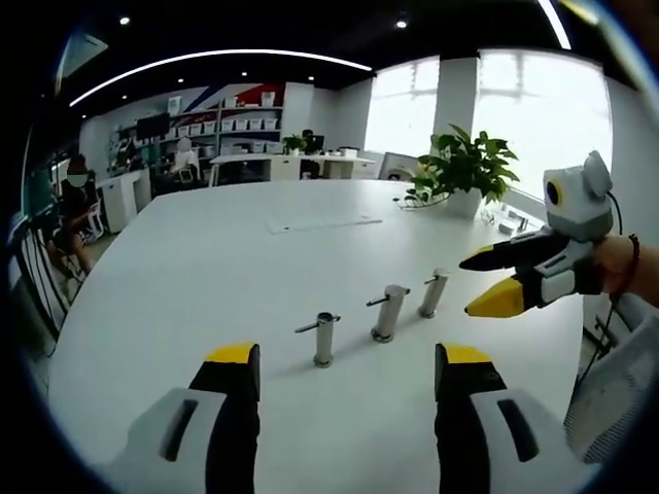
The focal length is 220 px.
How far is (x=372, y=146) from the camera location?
3.863m

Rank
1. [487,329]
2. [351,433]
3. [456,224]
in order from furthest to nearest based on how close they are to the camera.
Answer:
[456,224], [487,329], [351,433]

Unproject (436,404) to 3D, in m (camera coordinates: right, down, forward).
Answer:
(0.087, 0.143, 0.153)

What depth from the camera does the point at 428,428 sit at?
13.2 centimetres

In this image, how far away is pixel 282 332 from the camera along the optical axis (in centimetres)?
22.3

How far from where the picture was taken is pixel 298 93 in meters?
4.170

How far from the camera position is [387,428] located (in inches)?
5.31

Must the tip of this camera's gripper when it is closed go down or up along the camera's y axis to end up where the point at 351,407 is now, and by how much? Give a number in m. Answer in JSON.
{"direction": "down", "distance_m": 0.076}

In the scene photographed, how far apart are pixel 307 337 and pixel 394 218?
48.4 centimetres

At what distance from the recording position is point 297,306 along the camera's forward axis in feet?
0.865

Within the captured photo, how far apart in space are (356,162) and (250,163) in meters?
1.987

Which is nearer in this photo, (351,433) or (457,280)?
(351,433)

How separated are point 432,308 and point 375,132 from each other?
420.4 cm

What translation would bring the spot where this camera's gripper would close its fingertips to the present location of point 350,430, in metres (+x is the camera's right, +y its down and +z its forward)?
(0.003, 0.087, 0.017)

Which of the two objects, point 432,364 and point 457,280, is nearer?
point 432,364

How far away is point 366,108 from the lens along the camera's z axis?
148.34 inches

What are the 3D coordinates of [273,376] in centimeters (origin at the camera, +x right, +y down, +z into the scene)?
(-6.5, 11.6, 17.2)

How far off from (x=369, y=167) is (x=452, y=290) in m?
3.308

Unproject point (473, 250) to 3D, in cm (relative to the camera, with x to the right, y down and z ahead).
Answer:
(33.0, -0.2, 48.5)

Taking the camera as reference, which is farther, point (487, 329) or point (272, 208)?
point (272, 208)

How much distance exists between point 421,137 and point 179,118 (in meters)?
5.112

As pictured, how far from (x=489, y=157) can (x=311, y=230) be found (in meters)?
0.691

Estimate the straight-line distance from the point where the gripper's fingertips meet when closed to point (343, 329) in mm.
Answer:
126

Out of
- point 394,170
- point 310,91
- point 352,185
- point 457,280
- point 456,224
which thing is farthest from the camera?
point 310,91

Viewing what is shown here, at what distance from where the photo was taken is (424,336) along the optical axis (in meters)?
0.235

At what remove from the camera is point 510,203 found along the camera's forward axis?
71.76 inches

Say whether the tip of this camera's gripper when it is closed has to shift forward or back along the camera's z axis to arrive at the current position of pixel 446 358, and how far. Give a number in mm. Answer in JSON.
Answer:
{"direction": "back", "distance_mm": 31}
